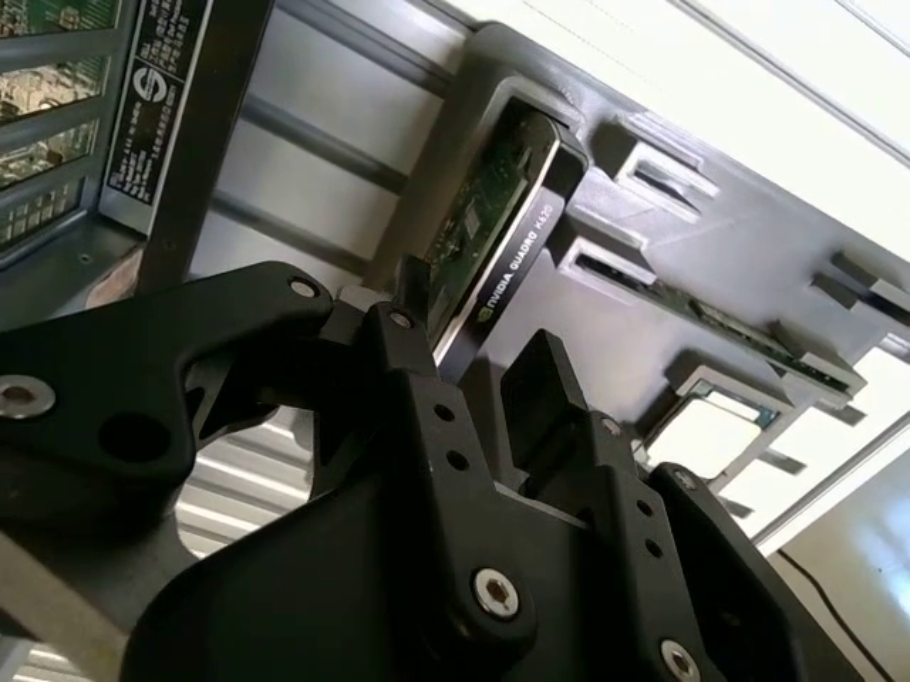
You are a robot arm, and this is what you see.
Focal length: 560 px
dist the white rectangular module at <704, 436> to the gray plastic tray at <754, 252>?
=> approx. 8.7 centimeters
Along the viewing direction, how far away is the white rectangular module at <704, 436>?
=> approx. 25.8 centimeters
